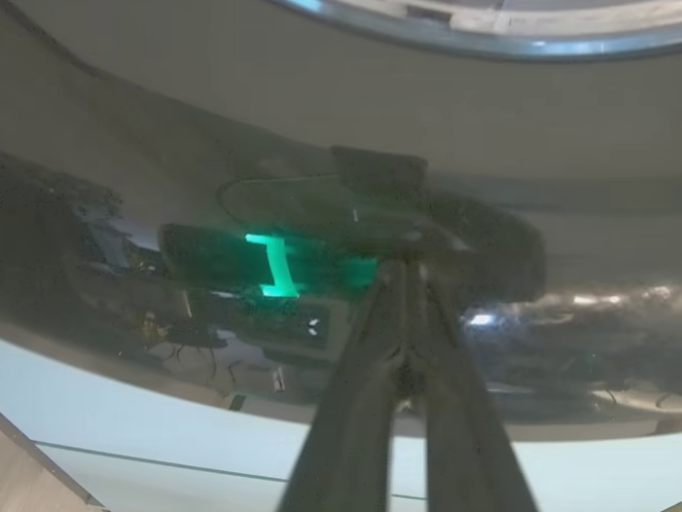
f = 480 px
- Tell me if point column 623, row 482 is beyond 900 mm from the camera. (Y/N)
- N.
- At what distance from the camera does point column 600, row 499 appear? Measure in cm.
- That's 52.0 cm.
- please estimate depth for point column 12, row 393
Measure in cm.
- About 55.9 cm.
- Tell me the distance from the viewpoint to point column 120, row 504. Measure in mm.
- About 864 mm.
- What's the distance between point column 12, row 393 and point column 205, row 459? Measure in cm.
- That's roughly 21.2 cm.
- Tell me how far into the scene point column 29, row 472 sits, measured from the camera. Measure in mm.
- Somewhere near 886 mm.
